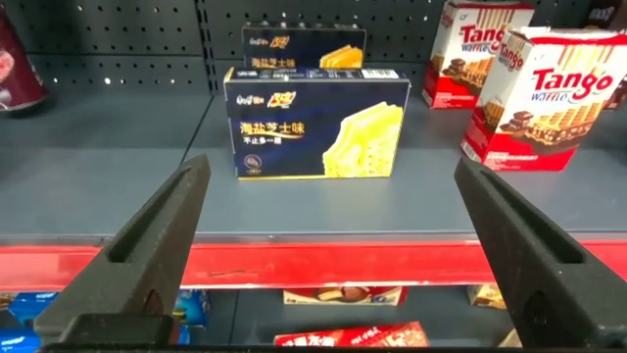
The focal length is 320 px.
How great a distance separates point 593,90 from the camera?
0.940 ft

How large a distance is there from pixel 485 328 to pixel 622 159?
1.234 feet

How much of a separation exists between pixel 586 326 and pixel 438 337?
0.59 metres

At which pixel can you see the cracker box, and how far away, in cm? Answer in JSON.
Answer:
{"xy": [315, 124], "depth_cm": 28.6}

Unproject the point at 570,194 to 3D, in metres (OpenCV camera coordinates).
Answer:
(0.253, 0.019, 0.307)

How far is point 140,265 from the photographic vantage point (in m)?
0.07

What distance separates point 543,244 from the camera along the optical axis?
84mm

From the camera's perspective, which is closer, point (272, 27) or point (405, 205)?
point (405, 205)

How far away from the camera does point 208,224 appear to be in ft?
0.90

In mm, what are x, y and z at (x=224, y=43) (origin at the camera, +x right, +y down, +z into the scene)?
(-116, -181, 440)

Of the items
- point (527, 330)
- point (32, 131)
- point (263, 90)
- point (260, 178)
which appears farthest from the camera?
point (32, 131)

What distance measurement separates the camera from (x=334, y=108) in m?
0.28

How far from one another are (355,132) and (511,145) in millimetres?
155

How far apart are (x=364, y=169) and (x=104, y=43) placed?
0.39 metres

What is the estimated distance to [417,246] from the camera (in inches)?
10.38

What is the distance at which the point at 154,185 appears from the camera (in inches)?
12.26

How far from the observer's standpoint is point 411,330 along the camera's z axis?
481 millimetres

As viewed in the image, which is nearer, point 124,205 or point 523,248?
point 523,248
